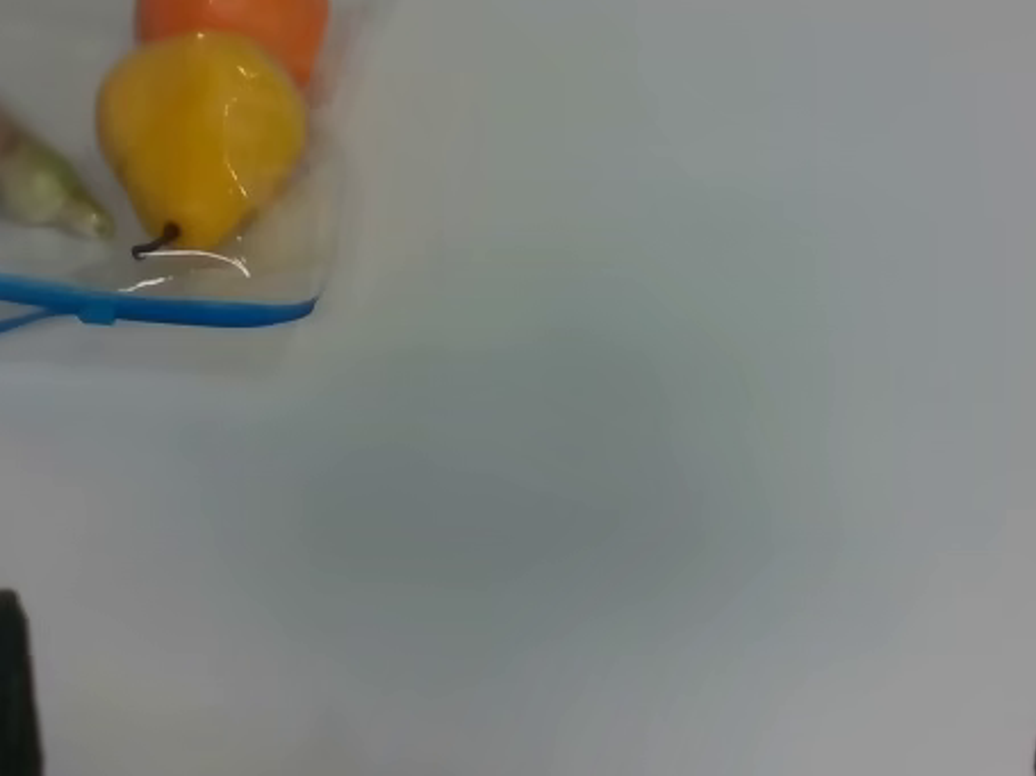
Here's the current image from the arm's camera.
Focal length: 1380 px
* **the yellow fruit at (201, 112) measured width (mm):** 72
